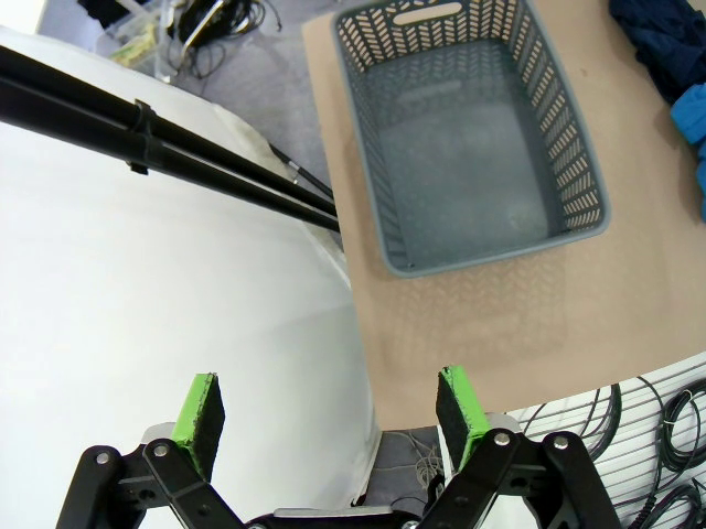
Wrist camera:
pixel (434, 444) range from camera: 1.37 meters
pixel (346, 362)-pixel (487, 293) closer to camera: Pixel (487, 293)
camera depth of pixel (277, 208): 0.59 meters
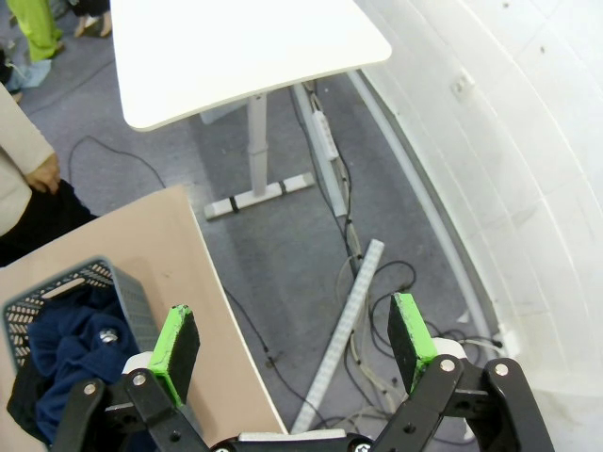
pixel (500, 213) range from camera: 1.19 meters
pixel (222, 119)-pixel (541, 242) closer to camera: Pixel (541, 242)
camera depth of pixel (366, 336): 1.42 meters
